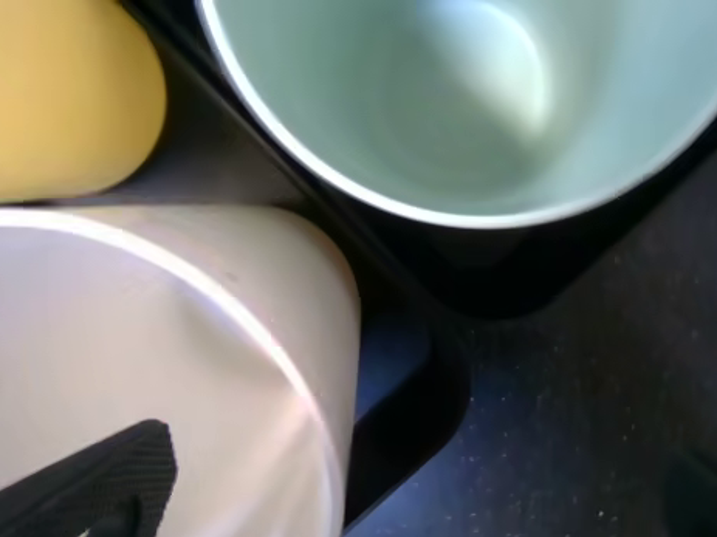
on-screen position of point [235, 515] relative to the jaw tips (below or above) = below
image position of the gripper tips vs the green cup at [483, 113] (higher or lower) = lower
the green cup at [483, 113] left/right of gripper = right
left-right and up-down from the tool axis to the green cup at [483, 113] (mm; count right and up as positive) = [17, 49]
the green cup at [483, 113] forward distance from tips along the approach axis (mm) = 74
